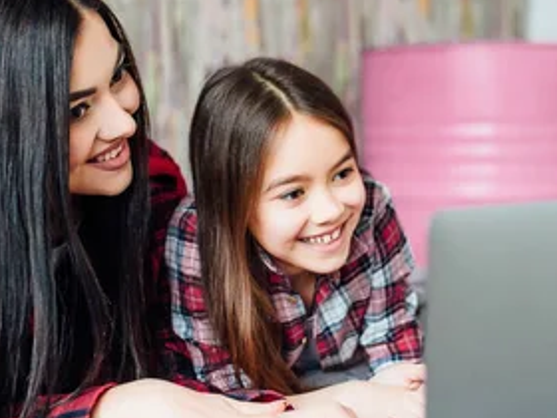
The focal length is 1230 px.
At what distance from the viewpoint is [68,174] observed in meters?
1.25

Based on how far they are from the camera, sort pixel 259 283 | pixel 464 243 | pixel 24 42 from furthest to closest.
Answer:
pixel 259 283
pixel 24 42
pixel 464 243

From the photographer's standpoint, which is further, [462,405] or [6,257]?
[6,257]

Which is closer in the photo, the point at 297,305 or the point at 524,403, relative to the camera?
the point at 524,403

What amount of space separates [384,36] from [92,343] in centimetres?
181

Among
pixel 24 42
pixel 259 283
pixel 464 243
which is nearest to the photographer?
pixel 464 243

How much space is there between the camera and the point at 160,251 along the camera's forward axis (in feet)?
5.02

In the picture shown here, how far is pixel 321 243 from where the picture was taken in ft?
4.68

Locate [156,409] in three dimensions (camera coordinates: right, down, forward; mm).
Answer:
(-119, 195, 1200)

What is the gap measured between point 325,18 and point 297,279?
1504mm

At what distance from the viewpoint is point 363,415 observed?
52.3 inches

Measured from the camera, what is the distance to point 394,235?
1.60m

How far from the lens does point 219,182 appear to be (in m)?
1.42

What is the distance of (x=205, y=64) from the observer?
274 centimetres

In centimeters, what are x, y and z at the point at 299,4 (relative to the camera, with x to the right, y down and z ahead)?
(5, -48, 289)

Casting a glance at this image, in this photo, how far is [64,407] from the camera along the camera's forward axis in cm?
125

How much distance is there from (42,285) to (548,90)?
1601 mm

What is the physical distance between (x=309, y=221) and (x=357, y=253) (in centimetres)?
18

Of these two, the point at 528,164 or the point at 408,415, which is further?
the point at 528,164

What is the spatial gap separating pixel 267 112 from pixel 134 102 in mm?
150

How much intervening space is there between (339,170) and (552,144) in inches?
51.0

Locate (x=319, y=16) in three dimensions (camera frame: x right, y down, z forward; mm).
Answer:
(97, -457, 2924)

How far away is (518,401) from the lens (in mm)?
829
